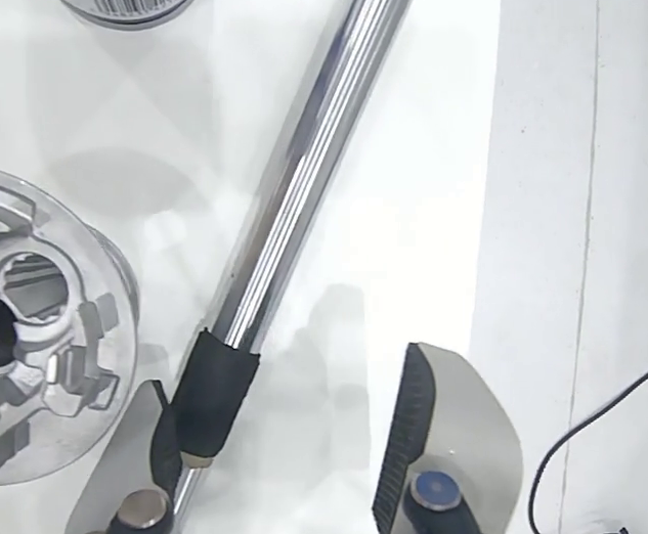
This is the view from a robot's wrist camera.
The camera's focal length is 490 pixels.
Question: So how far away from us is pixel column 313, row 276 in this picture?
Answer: About 0.15 meters.

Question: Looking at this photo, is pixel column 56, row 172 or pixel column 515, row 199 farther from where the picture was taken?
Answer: Pixel column 515, row 199.

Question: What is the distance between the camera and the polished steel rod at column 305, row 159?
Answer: About 0.14 meters.

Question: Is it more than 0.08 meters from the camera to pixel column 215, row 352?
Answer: Yes.

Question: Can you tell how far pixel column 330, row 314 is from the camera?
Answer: About 0.16 meters.

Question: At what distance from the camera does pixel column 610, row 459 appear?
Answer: About 0.83 meters.

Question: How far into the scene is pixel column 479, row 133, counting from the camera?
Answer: About 0.16 meters.

